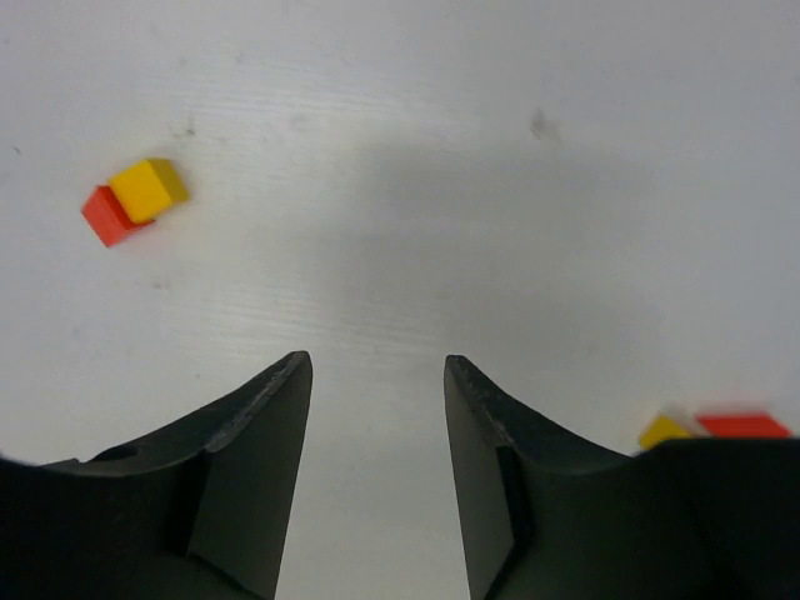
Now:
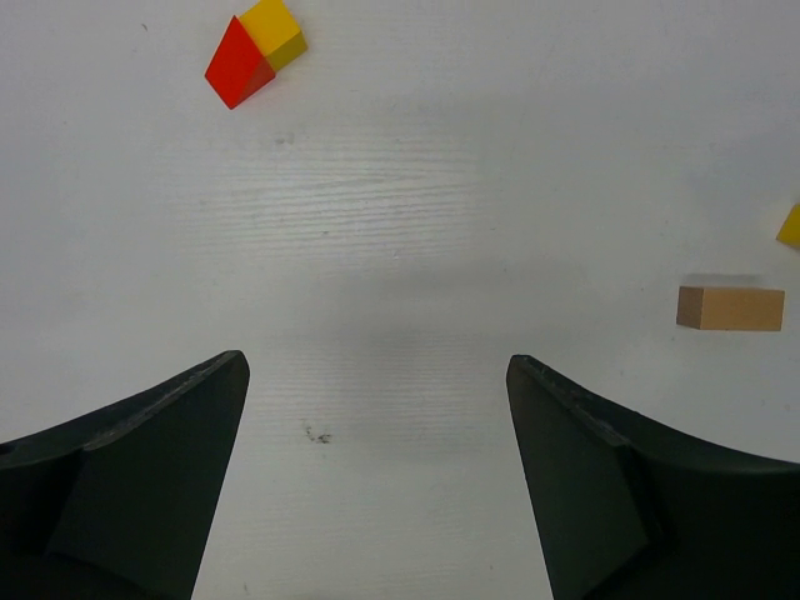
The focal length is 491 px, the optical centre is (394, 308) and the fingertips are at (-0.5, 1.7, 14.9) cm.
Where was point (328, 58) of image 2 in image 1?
[209, 206]
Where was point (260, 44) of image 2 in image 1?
[128, 209]
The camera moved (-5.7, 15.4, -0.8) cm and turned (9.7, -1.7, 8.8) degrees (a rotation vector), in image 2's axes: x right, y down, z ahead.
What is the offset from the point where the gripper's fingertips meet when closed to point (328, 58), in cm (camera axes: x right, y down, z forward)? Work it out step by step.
Match in image 1: (209, 206)
Lens distortion: small
Corrected for the turn = (209, 206) rotated by (-9.7, 1.7, -8.8) degrees = (221, 318)
Disparity in y = 318 - 58 = 260 px
Pixels from centre = 318 - 308 = 10 px
Depth = (focal length · move down - pixels from centre · move ahead) / disparity = (491 · 15.4 - 10 · (-0.8)) / 260 = (7561.4 - (-8)) / 260 = 7569.4 / 260 = 29.1 cm
Right of the camera ≈ -4.0 cm
Down from the camera ≈ -15.0 cm
Offset = (right, down, depth) - fingertips = (-4.0, -15.0, 29.1) - (-0.5, 1.7, 14.9) = (-3.5, -16.7, 14.2) cm
Is that point where the fingertips would close? no
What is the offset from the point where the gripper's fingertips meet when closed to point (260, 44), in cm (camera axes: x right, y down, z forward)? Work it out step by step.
Match in image 1: (128, 209)
Lens distortion: small
Corrected for the turn = (128, 209) rotated by (-9.7, 1.7, -8.8) degrees = (144, 333)
Disparity in y = 333 - 44 = 289 px
Pixels from centre = 333 - 308 = 25 px
Depth = (focal length · move down - pixels from centre · move ahead) / disparity = (491 · 15.4 - 25 · (-0.8)) / 289 = (7561.4 - (-20)) / 289 = 7581.4 / 289 = 26.2 cm
Right of the camera ≈ -7.3 cm
Down from the camera ≈ -14.3 cm
Offset = (right, down, depth) - fingertips = (-7.3, -14.3, 26.2) - (-0.5, 1.7, 14.9) = (-6.8, -16.0, 11.3) cm
Is that point where the fingertips would close? no
